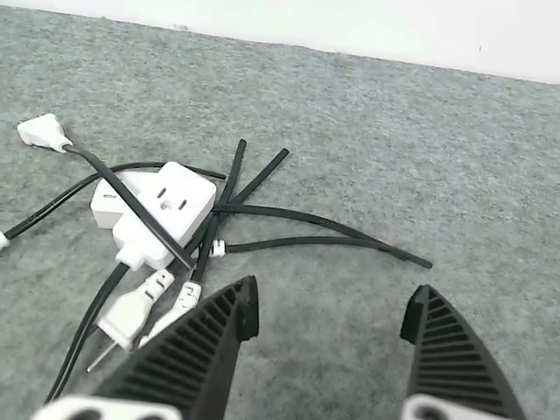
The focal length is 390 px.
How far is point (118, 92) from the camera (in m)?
0.311
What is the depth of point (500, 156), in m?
0.350
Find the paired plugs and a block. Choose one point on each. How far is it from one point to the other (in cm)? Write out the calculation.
Paired plugs: at (144, 308), depth ≈ 18.6 cm
Block: at (162, 206), depth ≈ 19.5 cm
Gap in the image plane ≈ 4.8 cm
Depth gap = 19.5 − 18.6 = 0.9 cm
Straight-line distance = √(gap in the image plane² + depth gap²) = √(4.8² + 0.9²) = 4.9 cm
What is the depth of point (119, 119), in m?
0.290
